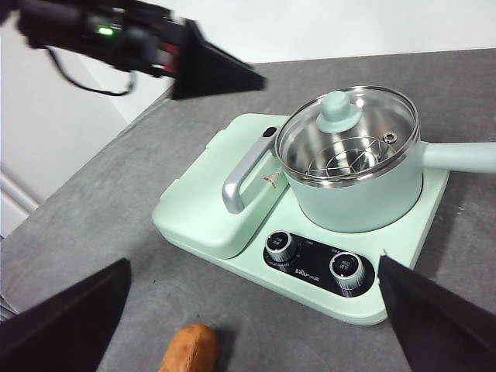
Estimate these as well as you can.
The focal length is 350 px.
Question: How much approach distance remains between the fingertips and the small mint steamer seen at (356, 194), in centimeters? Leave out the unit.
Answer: 22.6

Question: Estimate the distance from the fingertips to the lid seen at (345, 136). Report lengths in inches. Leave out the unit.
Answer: 11.5

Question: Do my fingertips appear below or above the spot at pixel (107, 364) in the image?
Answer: Above

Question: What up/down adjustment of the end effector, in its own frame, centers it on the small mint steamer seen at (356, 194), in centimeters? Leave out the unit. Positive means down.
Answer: +6.7

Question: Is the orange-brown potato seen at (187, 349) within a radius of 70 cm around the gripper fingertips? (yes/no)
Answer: Yes

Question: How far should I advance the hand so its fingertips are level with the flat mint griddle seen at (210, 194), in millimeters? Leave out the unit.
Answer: 351

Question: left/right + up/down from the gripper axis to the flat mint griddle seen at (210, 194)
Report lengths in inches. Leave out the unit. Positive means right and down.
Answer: -2.5, +4.7

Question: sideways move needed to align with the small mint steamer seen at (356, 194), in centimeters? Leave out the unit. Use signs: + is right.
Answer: +10.5

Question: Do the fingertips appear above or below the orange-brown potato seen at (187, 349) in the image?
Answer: Above

